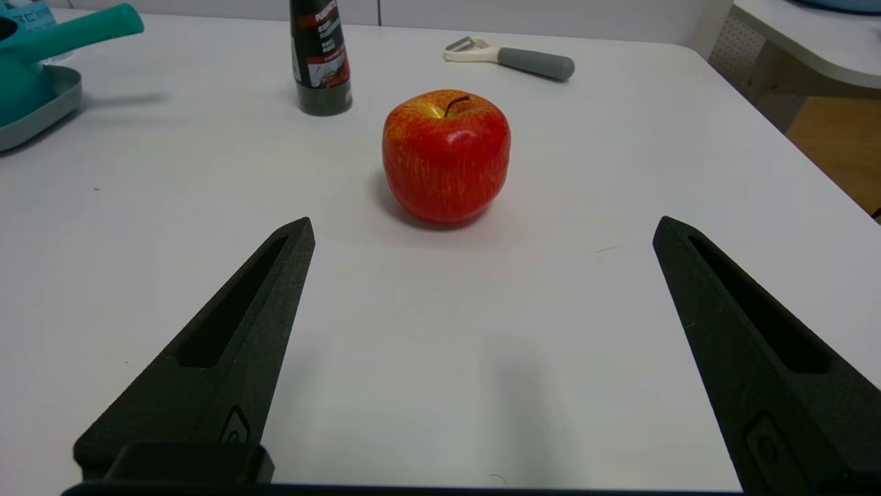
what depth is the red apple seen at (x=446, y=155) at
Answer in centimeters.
The red apple seen at (x=446, y=155) sits about 24.0 cm away.
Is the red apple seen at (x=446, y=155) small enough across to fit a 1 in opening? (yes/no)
no
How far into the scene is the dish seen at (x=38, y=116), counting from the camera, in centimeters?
Close to 33.2 cm.
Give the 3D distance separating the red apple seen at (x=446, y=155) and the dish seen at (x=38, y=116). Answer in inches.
Roughly 12.7 in in a straight line.
